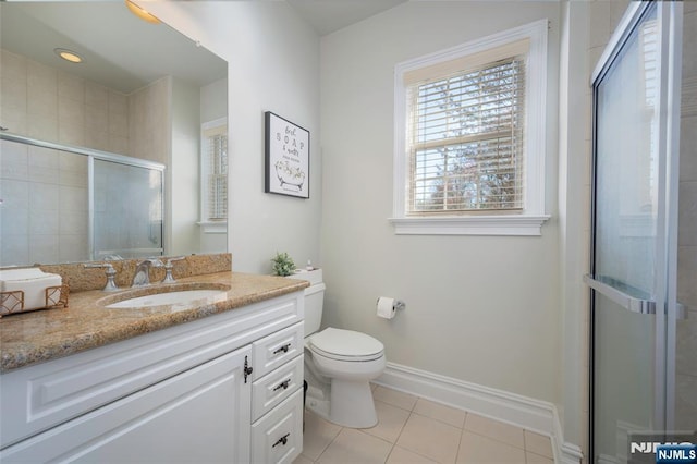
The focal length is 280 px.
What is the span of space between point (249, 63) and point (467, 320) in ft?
7.03

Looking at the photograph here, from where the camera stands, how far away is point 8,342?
58cm

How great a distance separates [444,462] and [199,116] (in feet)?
7.17

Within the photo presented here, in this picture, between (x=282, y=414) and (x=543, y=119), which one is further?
(x=543, y=119)

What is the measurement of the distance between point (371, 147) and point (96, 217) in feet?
5.49

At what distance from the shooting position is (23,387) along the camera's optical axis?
21.8 inches

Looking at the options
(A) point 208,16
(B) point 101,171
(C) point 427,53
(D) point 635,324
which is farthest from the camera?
(C) point 427,53

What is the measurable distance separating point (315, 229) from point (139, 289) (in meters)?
1.33

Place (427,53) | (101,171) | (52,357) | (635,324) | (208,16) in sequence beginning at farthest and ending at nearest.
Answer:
1. (427,53)
2. (208,16)
3. (101,171)
4. (635,324)
5. (52,357)

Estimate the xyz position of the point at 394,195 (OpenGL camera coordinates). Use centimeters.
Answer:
(34, 27, -204)

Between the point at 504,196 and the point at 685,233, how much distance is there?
30.5 inches

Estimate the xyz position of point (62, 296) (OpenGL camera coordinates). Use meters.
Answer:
(-0.88, -0.20, -0.86)

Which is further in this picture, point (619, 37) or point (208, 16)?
point (208, 16)

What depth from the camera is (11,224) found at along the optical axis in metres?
0.92

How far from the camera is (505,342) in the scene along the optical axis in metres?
1.71

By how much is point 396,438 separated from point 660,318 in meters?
1.34

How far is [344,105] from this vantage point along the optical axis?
2.26 meters

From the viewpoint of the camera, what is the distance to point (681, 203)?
3.47 ft

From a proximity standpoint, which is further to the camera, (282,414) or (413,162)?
(413,162)

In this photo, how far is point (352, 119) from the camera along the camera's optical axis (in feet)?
7.27

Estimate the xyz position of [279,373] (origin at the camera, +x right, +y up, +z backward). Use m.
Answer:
(-0.29, -0.59, -1.17)

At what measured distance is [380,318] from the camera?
6.89 ft

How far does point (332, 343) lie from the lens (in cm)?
169
